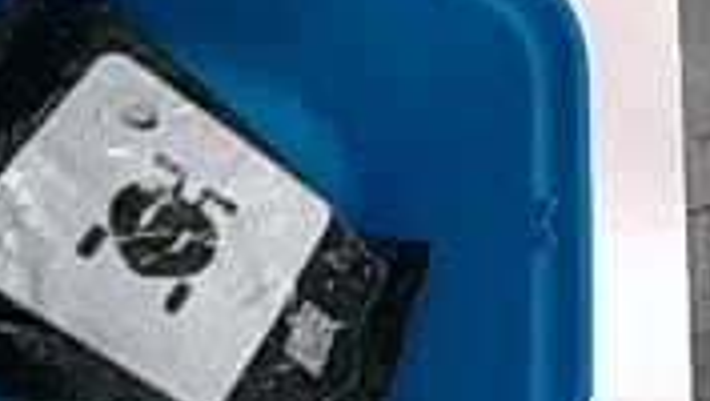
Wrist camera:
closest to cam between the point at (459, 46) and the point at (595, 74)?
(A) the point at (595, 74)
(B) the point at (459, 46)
B
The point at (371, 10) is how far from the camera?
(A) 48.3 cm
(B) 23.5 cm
B
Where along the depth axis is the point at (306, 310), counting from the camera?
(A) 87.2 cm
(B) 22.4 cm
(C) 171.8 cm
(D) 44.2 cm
B
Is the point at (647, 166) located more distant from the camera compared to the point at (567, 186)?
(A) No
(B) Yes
B
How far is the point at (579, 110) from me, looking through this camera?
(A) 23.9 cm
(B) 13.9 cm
A
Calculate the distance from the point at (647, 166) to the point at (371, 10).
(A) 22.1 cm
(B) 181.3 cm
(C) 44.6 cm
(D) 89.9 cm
A
